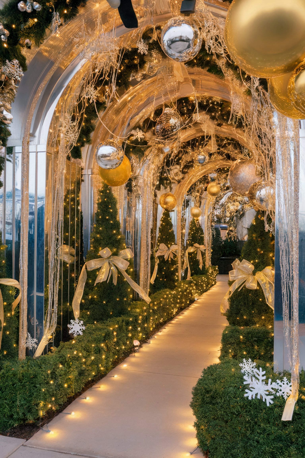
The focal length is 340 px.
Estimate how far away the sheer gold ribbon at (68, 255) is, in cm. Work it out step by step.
Edge pixels: (67, 245), (67, 263)
Actual span ≈ 23.8 cm
Span in the image = 263 - 245 = 18 px
Depth = focal length * actual span / span in the image = 340 * 23.8 / 18 = 449.6 cm
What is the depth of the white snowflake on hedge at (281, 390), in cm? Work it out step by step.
Edge pixels: (285, 376), (285, 400)
Actual span ≈ 16.1 cm
Span in the image = 400 - 376 = 24 px
Depth = focal length * actual span / span in the image = 340 * 16.1 / 24 = 228.1 cm
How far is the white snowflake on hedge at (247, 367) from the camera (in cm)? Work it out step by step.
Edge pixels: (249, 358), (249, 376)
Actual span ≈ 14.4 cm
Span in the image = 376 - 358 = 18 px
Depth = focal length * actual span / span in the image = 340 * 14.4 / 18 = 272.0 cm
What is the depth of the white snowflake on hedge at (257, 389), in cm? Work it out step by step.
Edge pixels: (243, 376), (272, 403)
Actual span ≈ 27.3 cm
Span in the image = sqrt((272 - 243)^2 + (403 - 376)^2) = 40 px
Depth = focal length * actual span / span in the image = 340 * 27.3 / 40 = 232.1 cm
